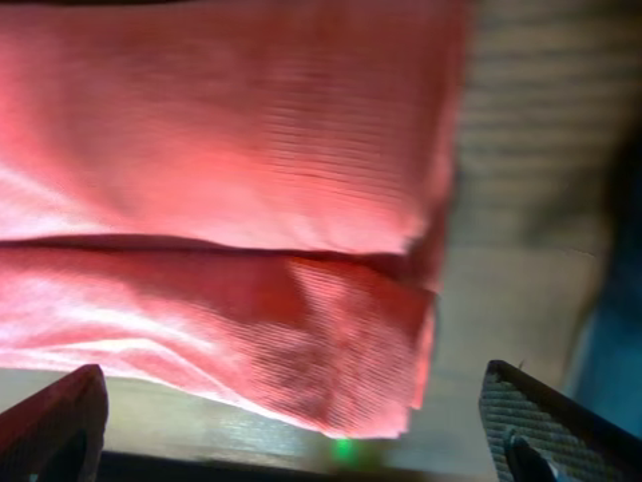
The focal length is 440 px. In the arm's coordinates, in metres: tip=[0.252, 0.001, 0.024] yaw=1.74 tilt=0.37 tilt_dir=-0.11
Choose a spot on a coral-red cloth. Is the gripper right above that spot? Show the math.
Coral-red cloth: at (221, 312)
Going straight down, the gripper lands at: (289, 395)
Error right in the image ≈ -0.018 m
Error up in the image ≈ 0.009 m
Image right, in the arm's axes = (cos(yaw), sin(yaw)) = (cos(1.74), sin(1.74)) = (-0.168, 0.986)
Image up, in the arm's axes = (-sin(yaw), cos(yaw)) = (-0.986, -0.168)
Move = error right × image right + error up × image up = -0.018 × (-0.168, 0.986) + 0.009 × (-0.986, -0.168) = (-0.006, -0.019) m
Target = tip + move = (0.252, 0.001) + (-0.006, -0.019) = (0.246, -0.018) m
Distance to move = √((-0.006)² + (-0.019)²) = 0.01992 m
Lined up (within 0.02 m)? 0.01992 < 0.02, so yes
